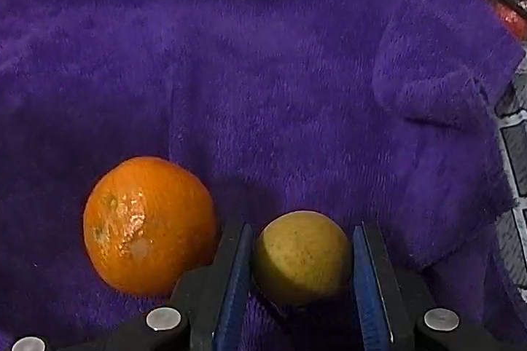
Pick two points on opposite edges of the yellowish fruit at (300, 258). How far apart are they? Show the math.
Real size ≈ 2.6 cm
Edge pixels: (286, 214), (314, 300)
Size in pixels = √((314 − 286)² + (300 − 214)²) = 90 px
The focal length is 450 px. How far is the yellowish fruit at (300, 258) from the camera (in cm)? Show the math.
Depth = focal length × real size ÷ size in pixels = 450 × 2.6 ÷ 90 = 13.0 cm
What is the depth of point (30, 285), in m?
0.128
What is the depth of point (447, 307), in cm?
10.2
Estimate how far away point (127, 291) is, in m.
0.117
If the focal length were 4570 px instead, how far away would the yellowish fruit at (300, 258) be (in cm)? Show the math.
Depth = focal length × real size ÷ size in pixels = 4570 × 2.6 ÷ 90 = 132.0 cm
